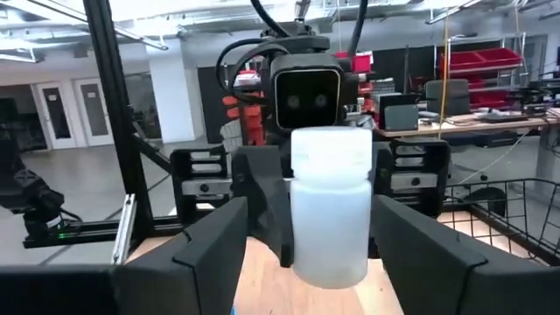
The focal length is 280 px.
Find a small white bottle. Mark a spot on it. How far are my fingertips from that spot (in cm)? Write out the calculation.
Where the fingertips would meet: at (309, 206), depth ≈ 10.9 cm
Small white bottle: at (331, 149), depth ≈ 10.3 cm
Forward = object depth - fingertip depth = 10.3 - 10.9 = -0.6 cm
Right of the fingertips ≈ 0.7 cm
Down from the fingertips ≈ -2.2 cm
Distance = √(forward² + right² + down²) = √((-0.6)² + 0.7² + (-2.2)²) = 2.4 cm
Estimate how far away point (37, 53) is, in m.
4.638
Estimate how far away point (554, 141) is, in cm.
227.8
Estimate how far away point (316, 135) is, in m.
0.105
